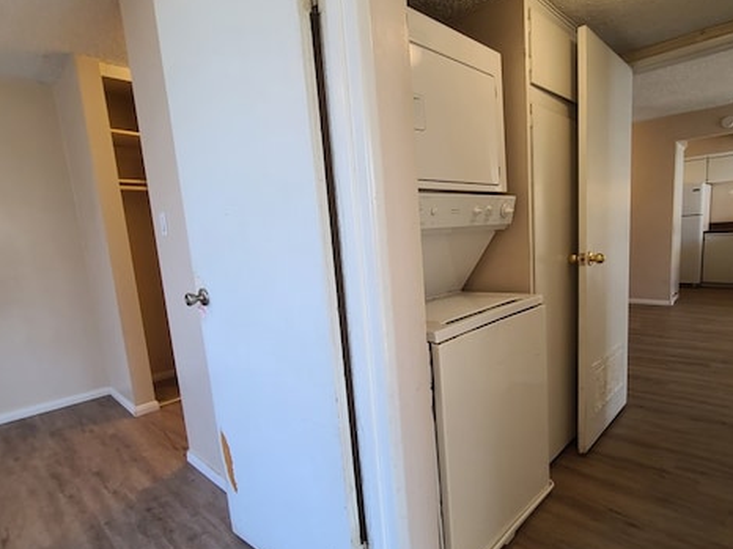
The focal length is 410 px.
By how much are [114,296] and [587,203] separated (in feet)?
9.42

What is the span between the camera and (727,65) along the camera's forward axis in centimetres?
285

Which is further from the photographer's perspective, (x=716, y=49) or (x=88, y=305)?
(x=88, y=305)

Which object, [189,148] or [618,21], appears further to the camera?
[618,21]

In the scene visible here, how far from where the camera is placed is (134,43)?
1.85 meters

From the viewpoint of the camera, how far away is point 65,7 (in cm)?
203

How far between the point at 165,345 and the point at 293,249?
301 cm

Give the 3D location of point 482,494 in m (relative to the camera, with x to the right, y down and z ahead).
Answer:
(0.38, 0.71, 1.26)

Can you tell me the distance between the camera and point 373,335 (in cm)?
99

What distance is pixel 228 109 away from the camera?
1.20 meters

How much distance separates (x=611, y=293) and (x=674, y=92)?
2.79 metres

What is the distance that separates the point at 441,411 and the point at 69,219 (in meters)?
3.17

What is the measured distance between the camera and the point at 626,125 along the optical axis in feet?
6.72

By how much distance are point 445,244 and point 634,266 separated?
14.9 feet

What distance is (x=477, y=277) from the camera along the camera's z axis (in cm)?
180

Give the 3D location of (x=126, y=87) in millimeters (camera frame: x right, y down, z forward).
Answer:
(-1519, -1202, 2921)

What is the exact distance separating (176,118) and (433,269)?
0.99 meters

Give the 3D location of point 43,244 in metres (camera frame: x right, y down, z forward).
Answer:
(-2.18, -0.19, 3.11)

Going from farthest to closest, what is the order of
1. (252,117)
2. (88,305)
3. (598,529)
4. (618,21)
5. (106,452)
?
(88,305), (106,452), (618,21), (598,529), (252,117)

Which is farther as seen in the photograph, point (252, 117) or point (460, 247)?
point (460, 247)

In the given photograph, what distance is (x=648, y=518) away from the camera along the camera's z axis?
1.39 meters

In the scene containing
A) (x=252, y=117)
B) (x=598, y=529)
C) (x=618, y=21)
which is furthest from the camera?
(x=618, y=21)

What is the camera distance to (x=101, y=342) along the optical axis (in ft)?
10.8
